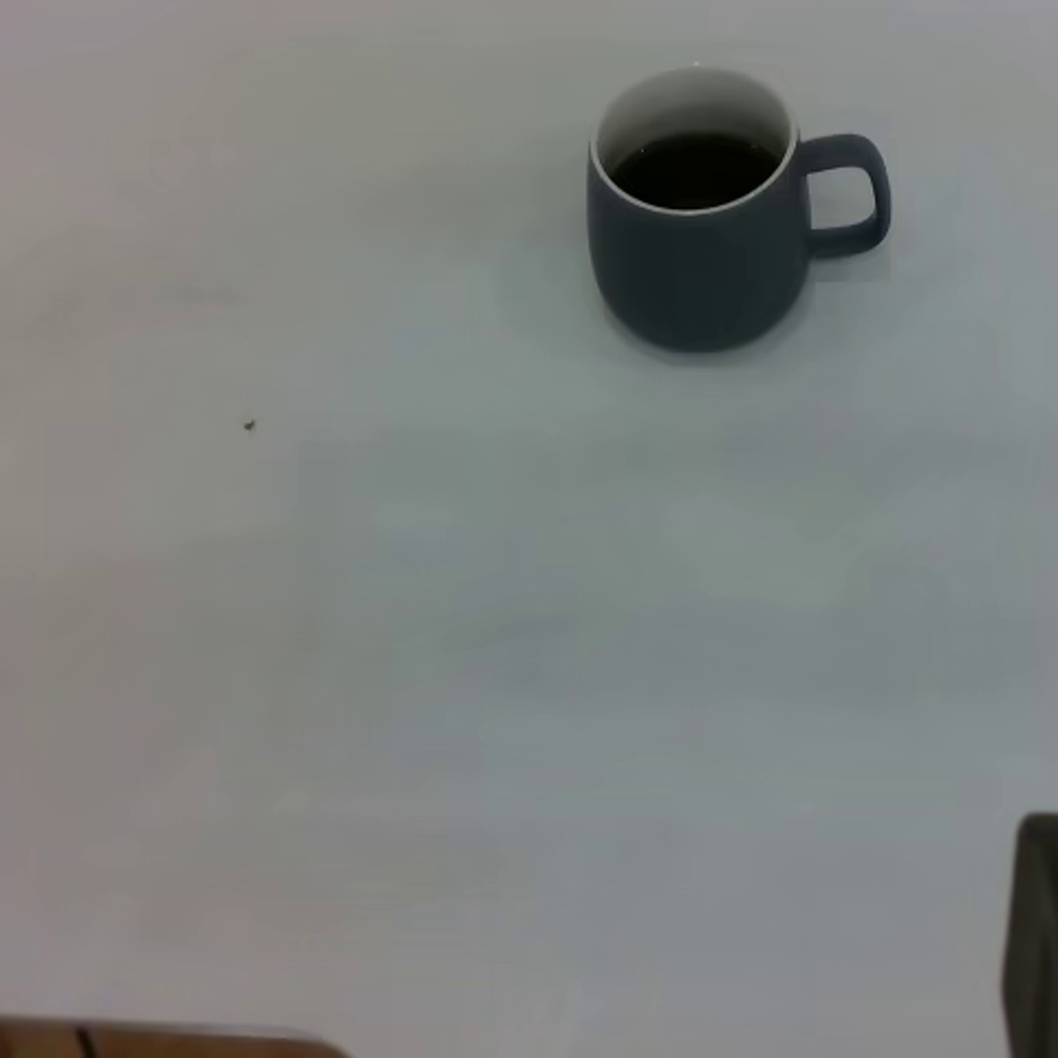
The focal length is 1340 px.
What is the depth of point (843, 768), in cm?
48.9
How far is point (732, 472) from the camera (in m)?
0.551
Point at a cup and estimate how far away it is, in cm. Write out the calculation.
Location: (697, 254)
Edge pixels: (632, 89), (797, 296)
Apparent size = sqrt((797 - 632)**2 + (296 - 89)**2) = 265 px
Real size ~ 11.0 cm
Depth = focal length * real size / apparent size = 1340 * 11.0 / 265 = 55.6 cm
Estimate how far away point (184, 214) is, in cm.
63.0
